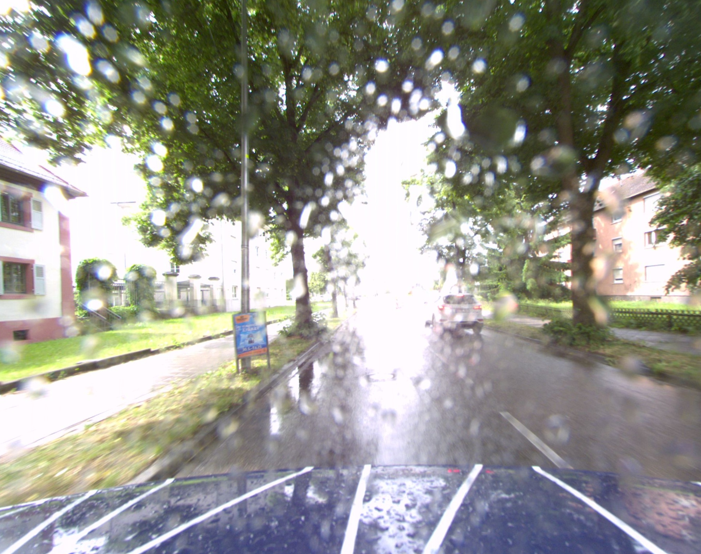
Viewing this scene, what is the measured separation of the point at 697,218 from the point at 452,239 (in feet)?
40.9

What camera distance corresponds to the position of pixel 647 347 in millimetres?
8065

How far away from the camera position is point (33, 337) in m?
15.1

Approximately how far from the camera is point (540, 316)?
18103 mm

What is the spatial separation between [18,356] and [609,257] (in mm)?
39873

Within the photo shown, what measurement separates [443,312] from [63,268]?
59.6 feet

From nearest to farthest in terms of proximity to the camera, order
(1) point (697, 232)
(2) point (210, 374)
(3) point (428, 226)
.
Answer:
(2) point (210, 374) < (1) point (697, 232) < (3) point (428, 226)

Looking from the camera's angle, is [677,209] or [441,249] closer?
[677,209]

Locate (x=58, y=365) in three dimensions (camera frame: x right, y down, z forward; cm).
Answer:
(-754, 234, 886)

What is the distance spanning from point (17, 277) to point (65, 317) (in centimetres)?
285

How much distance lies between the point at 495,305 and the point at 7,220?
2859 centimetres

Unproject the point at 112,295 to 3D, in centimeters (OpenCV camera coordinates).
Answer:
(-1342, 115, 1944)

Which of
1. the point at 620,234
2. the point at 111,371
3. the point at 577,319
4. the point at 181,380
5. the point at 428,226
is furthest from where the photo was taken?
the point at 620,234

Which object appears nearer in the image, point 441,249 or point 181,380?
point 181,380

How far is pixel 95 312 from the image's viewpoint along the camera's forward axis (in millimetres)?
18598

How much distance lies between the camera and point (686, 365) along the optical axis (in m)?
6.10

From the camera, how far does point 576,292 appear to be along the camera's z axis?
340 inches

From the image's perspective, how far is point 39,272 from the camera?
15765 mm

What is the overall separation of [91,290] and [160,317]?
18.0 feet

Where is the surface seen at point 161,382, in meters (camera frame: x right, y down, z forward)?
(-3.68, 2.10, 6.56)

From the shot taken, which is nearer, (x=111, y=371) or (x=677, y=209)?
(x=111, y=371)

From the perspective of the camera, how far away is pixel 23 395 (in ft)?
19.2

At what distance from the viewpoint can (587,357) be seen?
7572mm
